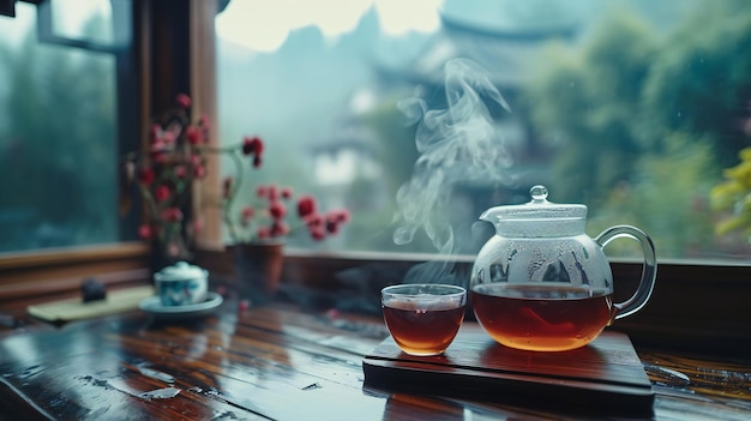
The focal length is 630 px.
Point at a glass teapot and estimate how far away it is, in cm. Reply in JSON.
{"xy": [550, 277], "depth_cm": 60.9}
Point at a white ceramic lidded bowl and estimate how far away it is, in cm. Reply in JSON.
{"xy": [181, 284], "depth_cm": 84.5}
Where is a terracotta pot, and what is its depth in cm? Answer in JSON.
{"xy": [258, 269], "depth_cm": 92.5}
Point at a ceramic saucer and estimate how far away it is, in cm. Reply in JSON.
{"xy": [181, 310], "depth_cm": 81.7}
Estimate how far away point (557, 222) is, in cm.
61.6
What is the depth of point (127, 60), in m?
1.12
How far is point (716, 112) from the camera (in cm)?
76.1
